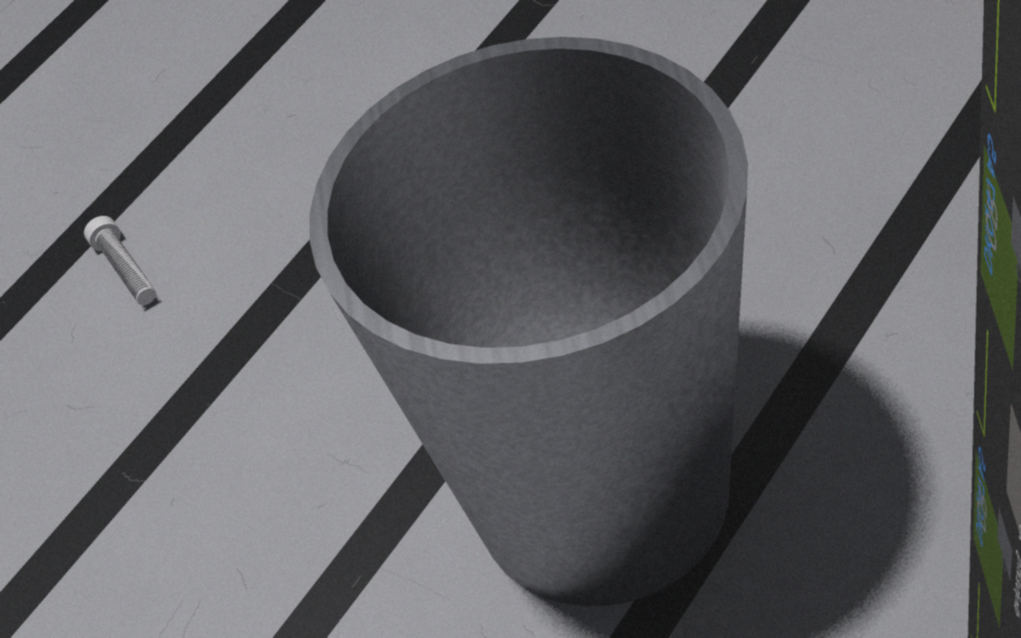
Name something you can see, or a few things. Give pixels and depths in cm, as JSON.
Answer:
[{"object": "bolt", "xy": [119, 257], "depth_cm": 41.8}]

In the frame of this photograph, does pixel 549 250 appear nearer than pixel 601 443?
No

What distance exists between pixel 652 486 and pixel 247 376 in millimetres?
120

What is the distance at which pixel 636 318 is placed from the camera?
0.270 m

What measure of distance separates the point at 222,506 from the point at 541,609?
7.4 centimetres

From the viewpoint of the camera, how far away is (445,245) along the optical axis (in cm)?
33.2

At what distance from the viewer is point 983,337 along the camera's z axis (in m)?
0.202

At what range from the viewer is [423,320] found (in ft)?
1.090

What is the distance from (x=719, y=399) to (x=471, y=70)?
0.233 ft

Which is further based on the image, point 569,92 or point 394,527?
point 394,527

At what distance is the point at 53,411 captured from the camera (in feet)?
1.310

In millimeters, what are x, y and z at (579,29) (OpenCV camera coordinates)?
(17, -72, 449)

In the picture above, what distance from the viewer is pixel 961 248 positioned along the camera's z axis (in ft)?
1.255

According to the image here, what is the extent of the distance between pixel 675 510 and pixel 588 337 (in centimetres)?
6.3

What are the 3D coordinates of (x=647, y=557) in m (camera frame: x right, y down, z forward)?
(0.025, 0.044, 0.330)

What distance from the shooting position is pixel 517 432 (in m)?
0.287

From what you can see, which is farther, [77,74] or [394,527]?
[77,74]

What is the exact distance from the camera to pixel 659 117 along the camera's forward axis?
1.020ft
